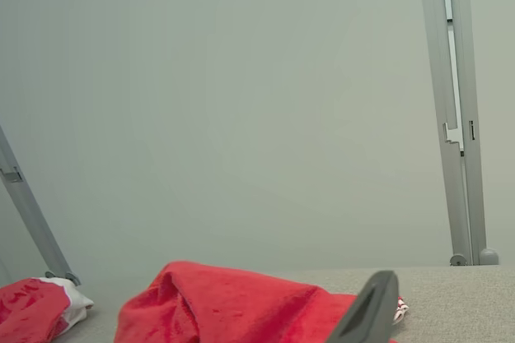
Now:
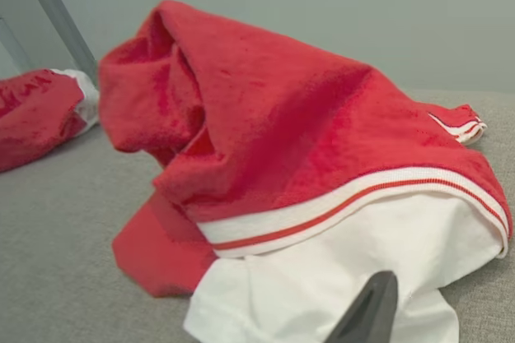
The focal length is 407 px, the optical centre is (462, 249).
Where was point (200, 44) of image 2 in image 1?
[199, 294]
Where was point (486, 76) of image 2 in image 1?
[419, 242]
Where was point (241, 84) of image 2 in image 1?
[226, 316]
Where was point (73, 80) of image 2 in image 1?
[61, 288]
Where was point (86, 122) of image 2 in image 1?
[68, 323]
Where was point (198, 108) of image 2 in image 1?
[195, 337]
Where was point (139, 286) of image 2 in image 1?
out of view
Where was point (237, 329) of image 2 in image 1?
out of view
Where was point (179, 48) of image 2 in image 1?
[182, 298]
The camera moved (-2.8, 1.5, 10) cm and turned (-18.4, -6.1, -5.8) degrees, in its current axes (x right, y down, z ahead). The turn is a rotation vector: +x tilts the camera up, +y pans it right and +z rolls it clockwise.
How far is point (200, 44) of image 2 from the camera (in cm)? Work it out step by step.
Match in image 1: (199, 294)
Lens distortion: too large to triangulate
Depth by eye ≈ 17.2 cm
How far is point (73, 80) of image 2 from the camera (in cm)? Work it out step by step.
Match in image 1: (61, 288)
Lens distortion: too large to triangulate
Depth by eye ≈ 36.8 cm
